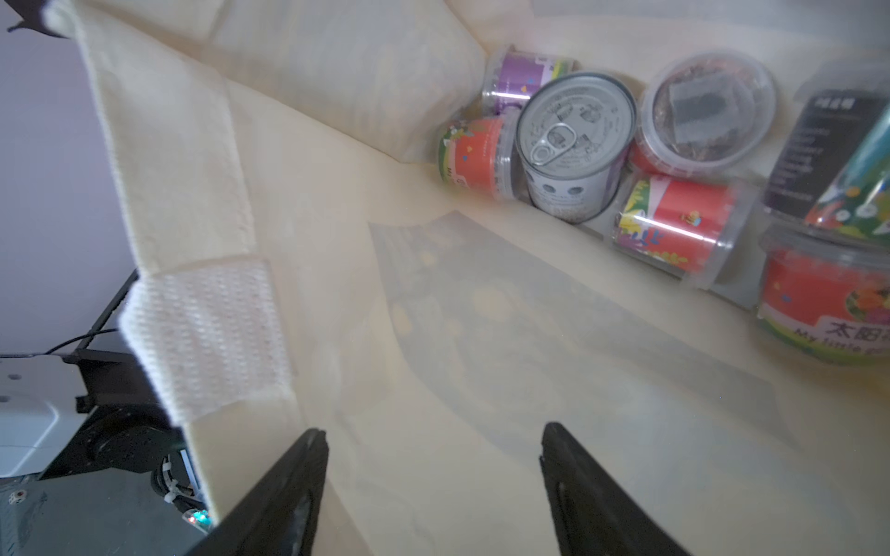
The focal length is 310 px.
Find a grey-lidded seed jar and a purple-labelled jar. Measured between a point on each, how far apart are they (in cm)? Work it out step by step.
Grey-lidded seed jar: pixel (576, 130), depth ≈ 21.6 cm
Purple-labelled jar: pixel (517, 72), depth ≈ 25.5 cm
Difference across the image ≈ 6.8 cm
Depth difference = 25.5 - 21.6 = 3.9 cm
Total distance = √(difference across the image² + depth difference²) = √(6.8² + 3.9²) = 7.8 cm
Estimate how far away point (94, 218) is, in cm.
46.3
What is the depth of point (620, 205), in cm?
23.1
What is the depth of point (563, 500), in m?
0.08
